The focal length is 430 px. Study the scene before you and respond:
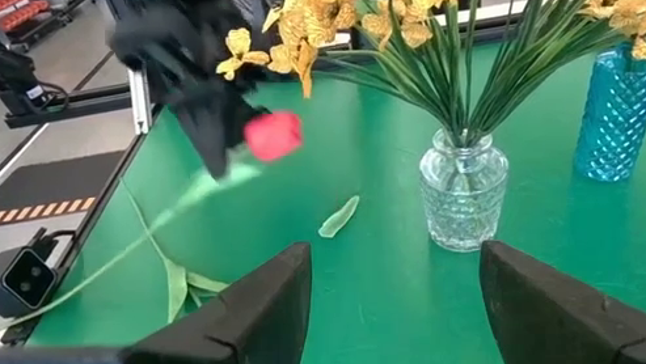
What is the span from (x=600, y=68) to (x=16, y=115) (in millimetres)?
884

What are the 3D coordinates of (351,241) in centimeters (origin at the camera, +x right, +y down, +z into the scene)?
(2.9, 5.8, 41.5)

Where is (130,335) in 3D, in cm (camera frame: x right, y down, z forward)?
(-16.7, 13.5, 38.1)

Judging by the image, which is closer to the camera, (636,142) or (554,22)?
(554,22)

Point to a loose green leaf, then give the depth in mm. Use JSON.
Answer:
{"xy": [340, 214], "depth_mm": 444}

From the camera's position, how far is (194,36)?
0.327m

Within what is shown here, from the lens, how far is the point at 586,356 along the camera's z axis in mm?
63

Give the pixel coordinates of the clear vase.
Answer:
(464, 193)

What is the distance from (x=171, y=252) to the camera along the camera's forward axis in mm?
457

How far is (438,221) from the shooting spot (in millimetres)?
359

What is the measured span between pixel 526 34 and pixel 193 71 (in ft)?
0.793

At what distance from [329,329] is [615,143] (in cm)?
31.4

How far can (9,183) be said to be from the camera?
2.476m

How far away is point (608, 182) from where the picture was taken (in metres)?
0.406

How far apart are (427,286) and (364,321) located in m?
0.062

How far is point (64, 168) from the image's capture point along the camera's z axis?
2.509 meters

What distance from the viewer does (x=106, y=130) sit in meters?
2.811

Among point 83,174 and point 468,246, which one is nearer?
point 468,246

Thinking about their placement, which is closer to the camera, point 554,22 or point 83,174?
point 554,22
